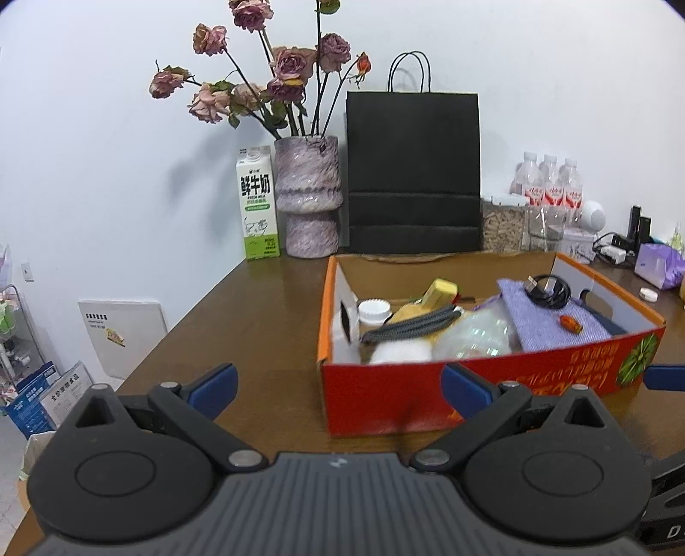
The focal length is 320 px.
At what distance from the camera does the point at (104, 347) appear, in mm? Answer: Its depth is about 936mm.
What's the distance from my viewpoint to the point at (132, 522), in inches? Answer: It's about 1.3in away.
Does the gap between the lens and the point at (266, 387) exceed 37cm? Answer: no
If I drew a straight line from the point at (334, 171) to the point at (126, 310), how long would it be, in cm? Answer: I'd say 78.1cm.
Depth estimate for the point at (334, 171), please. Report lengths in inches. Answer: Maybe 22.8in.
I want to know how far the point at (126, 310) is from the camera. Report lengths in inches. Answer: 33.7in, roughly.
